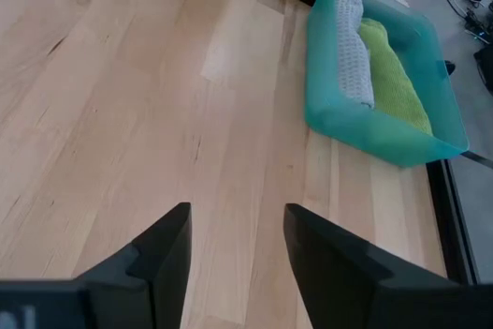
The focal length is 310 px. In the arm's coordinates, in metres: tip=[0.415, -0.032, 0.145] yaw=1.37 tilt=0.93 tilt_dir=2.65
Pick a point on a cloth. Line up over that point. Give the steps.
Cloth: pixel (352, 52)
Going straight down, the gripper lands at: (145, 286)
Error right in the picture ≈ 0.211 m
Error up in the picture ≈ 0.266 m
Picture right, in the arm's axes = (cos(yaw), sin(yaw)) = (cos(1.37), sin(1.37)) = (0.199, 0.980)
Picture up, in the arm's axes = (-sin(yaw), cos(yaw)) = (-0.980, 0.199)
Move = error right × picture right + error up × picture up = 0.211 × (0.199, 0.980) + 0.266 × (-0.980, 0.199) = (-0.219, 0.260) m
Target = tip + move = (0.415, -0.032) + (-0.219, 0.260) = (0.196, 0.228) m
Distance to move = √((-0.219)² + 0.260²) = 0.340 m
Lined up before moving (within 0.02 m)? 0.340 ≥ 0.02, so no
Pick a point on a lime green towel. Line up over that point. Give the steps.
Lime green towel: pixel (396, 97)
Going straight down, the gripper lands at: (145, 286)
Error right in the picture ≈ 0.300 m
Error up in the picture ≈ 0.244 m
Picture right, in the arm's axes = (cos(yaw), sin(yaw)) = (cos(1.37), sin(1.37)) = (0.199, 0.980)
Picture up, in the arm's axes = (-sin(yaw), cos(yaw)) = (-0.980, 0.199)
Move = error right × picture right + error up × picture up = 0.300 × (0.199, 0.980) + 0.244 × (-0.980, 0.199) = (-0.179, 0.343) m
Target = tip + move = (0.415, -0.032) + (-0.179, 0.343) = (0.236, 0.311) m
Distance to move = √((-0.179)² + 0.343²) = 0.387 m
Lined up before moving (within 0.02 m)? 0.387 ≥ 0.02, so no
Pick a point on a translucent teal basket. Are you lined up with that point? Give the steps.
Translucent teal basket: pixel (341, 118)
Going straight down, the gripper lands at: (145, 286)
Error right in the picture ≈ 0.207 m
Error up in the picture ≈ 0.192 m
Picture right, in the arm's axes = (cos(yaw), sin(yaw)) = (cos(1.37), sin(1.37)) = (0.199, 0.980)
Picture up, in the arm's axes = (-sin(yaw), cos(yaw)) = (-0.980, 0.199)
Move = error right × picture right + error up × picture up = 0.207 × (0.199, 0.980) + 0.192 × (-0.980, 0.199) = (-0.147, 0.241) m
Target = tip + move = (0.415, -0.032) + (-0.147, 0.241) = (0.268, 0.209) m
Distance to move = √((-0.147)² + 0.241²) = 0.282 m
Lined up (within 0.02 m)? 0.282 ≥ 0.02, so no
